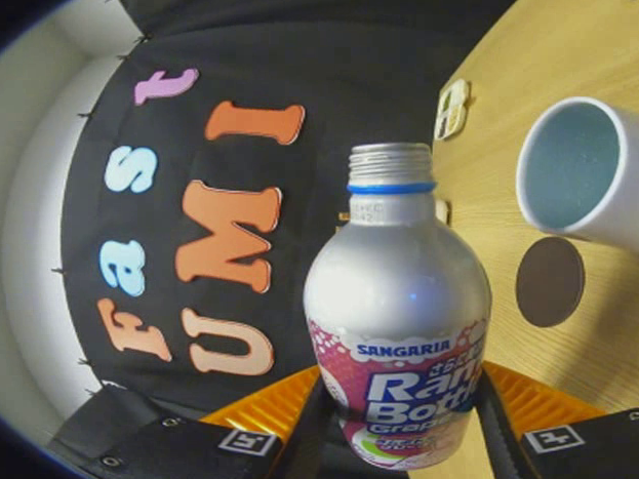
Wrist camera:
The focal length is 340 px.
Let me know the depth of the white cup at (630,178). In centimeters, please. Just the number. 6.3
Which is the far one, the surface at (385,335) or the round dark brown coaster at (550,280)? round dark brown coaster at (550,280)
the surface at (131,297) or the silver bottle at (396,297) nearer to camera silver bottle at (396,297)
